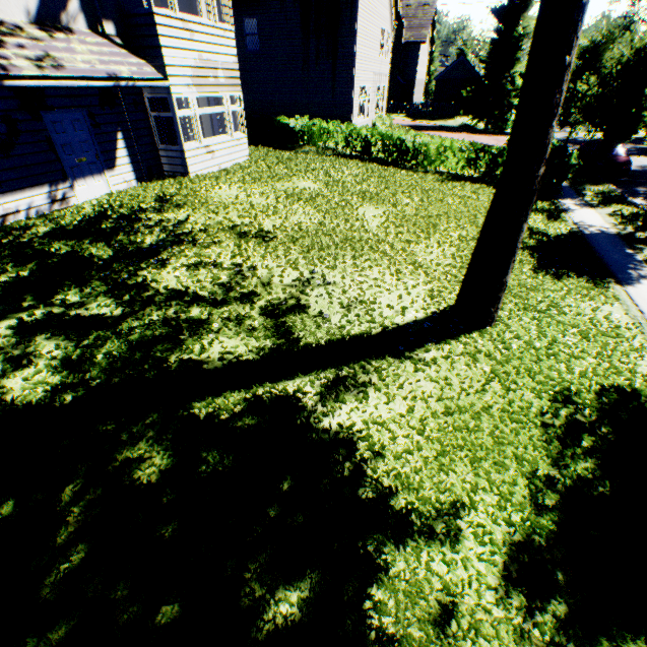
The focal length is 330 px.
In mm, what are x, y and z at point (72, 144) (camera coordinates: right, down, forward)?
(-6965, -4968, 9024)

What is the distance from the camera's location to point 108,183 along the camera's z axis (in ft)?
33.4

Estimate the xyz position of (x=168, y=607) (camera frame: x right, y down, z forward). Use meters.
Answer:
(-1.28, 2.33, 2.68)

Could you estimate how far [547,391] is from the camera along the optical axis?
17.2 ft

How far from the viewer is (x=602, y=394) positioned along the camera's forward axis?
17.5 feet

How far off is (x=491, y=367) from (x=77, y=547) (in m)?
5.87

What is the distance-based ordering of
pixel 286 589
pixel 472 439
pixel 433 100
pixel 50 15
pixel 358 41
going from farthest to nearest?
pixel 433 100 → pixel 358 41 → pixel 50 15 → pixel 472 439 → pixel 286 589

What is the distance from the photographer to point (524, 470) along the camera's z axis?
13.3 feet

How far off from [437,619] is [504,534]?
1.22 metres

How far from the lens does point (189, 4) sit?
41.5ft

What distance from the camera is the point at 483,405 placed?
4.87 metres

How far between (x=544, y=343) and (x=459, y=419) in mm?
3062

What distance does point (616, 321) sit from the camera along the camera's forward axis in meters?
7.25

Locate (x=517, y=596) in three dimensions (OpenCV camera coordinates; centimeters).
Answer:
(185, 261, 311)

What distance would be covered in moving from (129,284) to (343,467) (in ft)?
16.7

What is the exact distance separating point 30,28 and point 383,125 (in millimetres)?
23133

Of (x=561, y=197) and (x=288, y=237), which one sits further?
(x=561, y=197)

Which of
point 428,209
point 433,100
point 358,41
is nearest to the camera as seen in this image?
point 428,209

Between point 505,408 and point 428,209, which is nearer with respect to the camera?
point 505,408

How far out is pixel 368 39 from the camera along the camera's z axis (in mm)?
19990

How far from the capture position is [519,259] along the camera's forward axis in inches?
366

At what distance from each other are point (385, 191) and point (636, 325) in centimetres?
925

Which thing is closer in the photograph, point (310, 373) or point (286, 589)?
point (286, 589)
